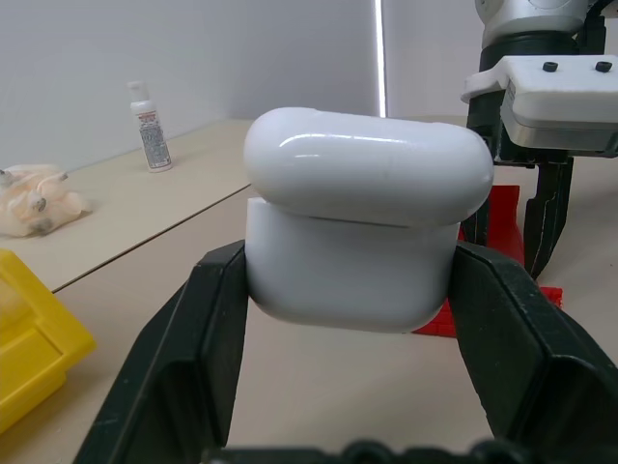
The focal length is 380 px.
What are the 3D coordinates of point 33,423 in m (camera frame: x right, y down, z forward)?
(-0.129, 0.090, 0.178)

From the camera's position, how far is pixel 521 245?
0.245 meters

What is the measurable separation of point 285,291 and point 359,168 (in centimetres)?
3.4

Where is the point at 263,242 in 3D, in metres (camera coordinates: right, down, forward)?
(-0.010, 0.002, 0.086)

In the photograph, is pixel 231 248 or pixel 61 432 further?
pixel 61 432

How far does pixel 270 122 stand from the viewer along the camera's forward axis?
0.072 m

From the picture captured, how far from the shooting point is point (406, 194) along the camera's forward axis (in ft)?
0.232

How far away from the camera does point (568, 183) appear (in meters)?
0.206

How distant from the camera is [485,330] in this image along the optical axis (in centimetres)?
7.6

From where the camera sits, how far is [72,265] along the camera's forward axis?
1.069 feet

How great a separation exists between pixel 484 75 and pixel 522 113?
6.0 centimetres

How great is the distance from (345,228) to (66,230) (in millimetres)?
416

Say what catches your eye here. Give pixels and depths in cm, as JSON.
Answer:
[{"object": "white case", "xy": [360, 230], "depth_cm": 8.3}]

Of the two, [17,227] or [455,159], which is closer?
[455,159]

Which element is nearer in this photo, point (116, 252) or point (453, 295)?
point (453, 295)

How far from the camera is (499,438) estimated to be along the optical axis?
69 mm

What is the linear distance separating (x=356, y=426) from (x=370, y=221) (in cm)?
11.3

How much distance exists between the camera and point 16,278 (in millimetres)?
179
